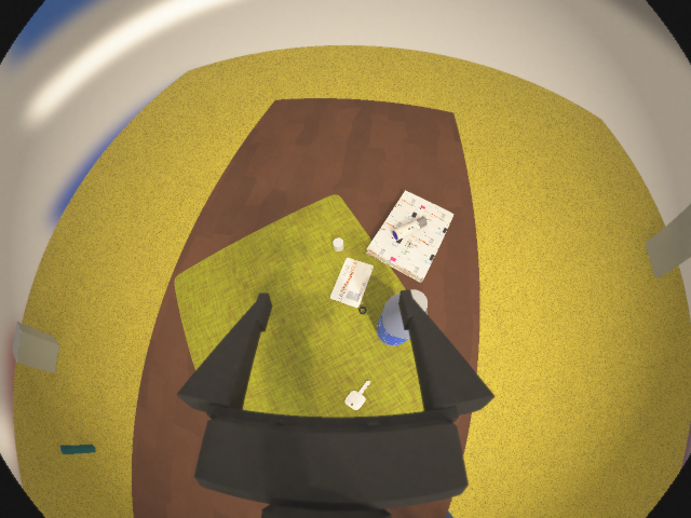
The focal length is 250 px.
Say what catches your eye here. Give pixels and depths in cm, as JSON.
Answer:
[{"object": "card", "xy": [352, 282], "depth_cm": 44.4}, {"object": "bottle", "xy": [395, 319], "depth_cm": 27.7}, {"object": "key", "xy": [356, 397], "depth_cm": 35.3}, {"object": "cap", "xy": [338, 244], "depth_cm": 46.0}, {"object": "battery", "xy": [409, 228], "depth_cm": 44.8}]

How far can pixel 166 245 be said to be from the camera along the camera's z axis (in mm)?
1436

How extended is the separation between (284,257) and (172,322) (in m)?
0.287

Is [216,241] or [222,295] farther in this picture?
[216,241]

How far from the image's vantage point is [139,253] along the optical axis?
1427mm

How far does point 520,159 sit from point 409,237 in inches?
81.33

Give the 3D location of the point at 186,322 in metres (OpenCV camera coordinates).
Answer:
(-0.325, 0.129, 0.420)

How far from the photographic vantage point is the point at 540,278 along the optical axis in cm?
120.2

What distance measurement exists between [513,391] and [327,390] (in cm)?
117.2

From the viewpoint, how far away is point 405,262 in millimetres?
440

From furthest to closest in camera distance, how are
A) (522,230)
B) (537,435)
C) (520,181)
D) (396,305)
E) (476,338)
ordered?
(520,181), (522,230), (537,435), (476,338), (396,305)

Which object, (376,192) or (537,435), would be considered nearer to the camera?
(376,192)

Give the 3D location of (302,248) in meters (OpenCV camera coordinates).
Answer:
(-0.084, -0.020, 0.480)

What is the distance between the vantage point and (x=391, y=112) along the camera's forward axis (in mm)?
690

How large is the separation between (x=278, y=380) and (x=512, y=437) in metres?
1.296

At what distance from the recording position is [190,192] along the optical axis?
1646mm

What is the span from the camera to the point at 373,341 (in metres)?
0.396

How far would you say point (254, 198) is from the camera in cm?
54.9
